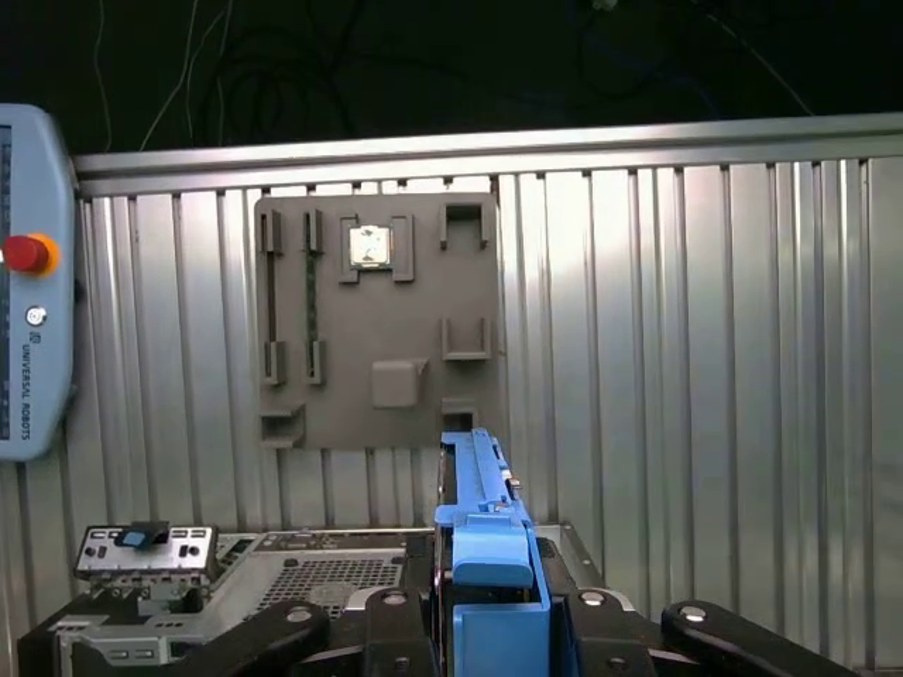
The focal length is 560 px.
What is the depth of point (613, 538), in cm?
49.5
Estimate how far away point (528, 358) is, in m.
0.490
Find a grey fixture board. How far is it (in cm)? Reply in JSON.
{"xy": [377, 318], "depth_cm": 48.2}
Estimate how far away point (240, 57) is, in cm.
131.3
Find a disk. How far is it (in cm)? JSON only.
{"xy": [480, 495], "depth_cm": 17.3}
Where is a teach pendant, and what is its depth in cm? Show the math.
Pixel: (26, 282)
Opposite edges: (37, 107), (37, 456)
Size in pixels = 456 - 107 = 349 px
Real size ≈ 28.9 cm
Distance = focal length × real size / size in pixels = 560 × 28.9 / 349 = 46.4 cm
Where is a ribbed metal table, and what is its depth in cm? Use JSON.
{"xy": [677, 353], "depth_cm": 48.7}
